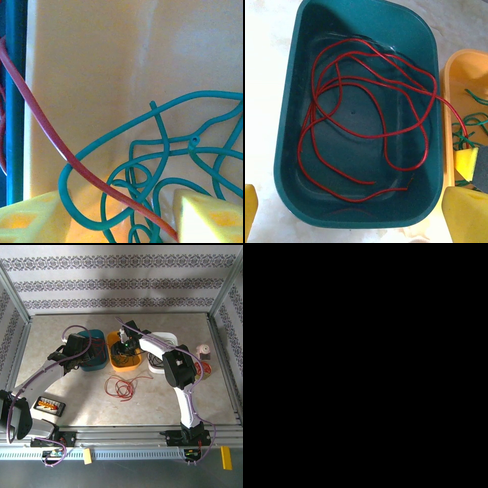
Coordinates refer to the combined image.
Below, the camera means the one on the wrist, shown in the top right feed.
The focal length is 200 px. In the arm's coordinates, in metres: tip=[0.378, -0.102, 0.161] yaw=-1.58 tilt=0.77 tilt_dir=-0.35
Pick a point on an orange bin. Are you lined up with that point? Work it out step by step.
Orange bin: at (472, 76)
Going straight down, the gripper lands at: (310, 184)
Offset right in the picture ≈ 0.229 m
Offset up in the picture ≈ 0.155 m
Picture right, in the arm's axes = (cos(yaw), sin(yaw)) = (cos(-1.58), sin(-1.58)) = (-0.009, -1.000)
Picture up, in the arm's axes = (-sin(yaw), cos(yaw)) = (1.000, -0.009)
Move = offset right × picture right + offset up × picture up = 0.229 × (-0.009, -1.000) + 0.155 × (1.000, -0.009) = (0.153, -0.230) m
Goal = tip + move = (0.378, -0.102) + (0.153, -0.230) = (0.531, -0.332) m
Distance to move = √(0.153² + (-0.230)²) = 0.276 m
Lined up (within 0.02 m)? 0.276 ≥ 0.02, so no
